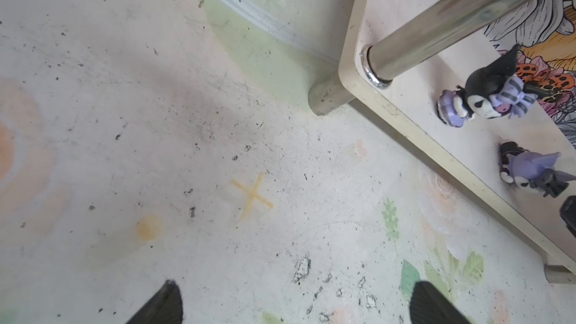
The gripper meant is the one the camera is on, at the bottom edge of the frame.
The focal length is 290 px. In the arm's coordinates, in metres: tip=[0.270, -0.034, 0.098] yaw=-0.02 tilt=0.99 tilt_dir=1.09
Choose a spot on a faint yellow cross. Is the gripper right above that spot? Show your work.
Faint yellow cross: pixel (250, 192)
Going straight down, the gripper lands at: (205, 286)
Gap right in the image: about 0.024 m
Gap up in the image: about 0.051 m
Image right, in the arm's axes = (cos(yaw), sin(yaw)) = (cos(-0.02), sin(-0.02)) = (1.000, -0.020)
Image up, in the arm's axes = (-sin(yaw), cos(yaw)) = (0.020, 1.000)
Move = gap right * image right + gap up * image up = 0.024 * (1.000, -0.020) + 0.051 * (0.020, 1.000) = (0.025, 0.051) m
New position = tip + move = (0.270, -0.034) + (0.025, 0.051) = (0.295, 0.017) m
Distance to move = sqrt(0.025^2 + 0.051^2) = 0.057 m
Lined up (within 0.02 m)? 0.057 >= 0.02, so no
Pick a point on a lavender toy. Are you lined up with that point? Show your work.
Lavender toy: pixel (526, 169)
Going straight down, the gripper lands at: (205, 286)
Gap right in the image: about 0.240 m
Gap up in the image: about 0.080 m
Image right, in the arm's axes = (cos(yaw), sin(yaw)) = (cos(-0.02), sin(-0.02)) = (1.000, -0.020)
Image up, in the arm's axes = (-sin(yaw), cos(yaw)) = (0.020, 1.000)
Move = gap right * image right + gap up * image up = 0.240 * (1.000, -0.020) + 0.080 * (0.020, 1.000) = (0.242, 0.075) m
New position = tip + move = (0.270, -0.034) + (0.242, 0.075) = (0.512, 0.041) m
Distance to move = sqrt(0.242^2 + 0.075^2) = 0.253 m
Lined up (within 0.02 m)? 0.253 >= 0.02, so no
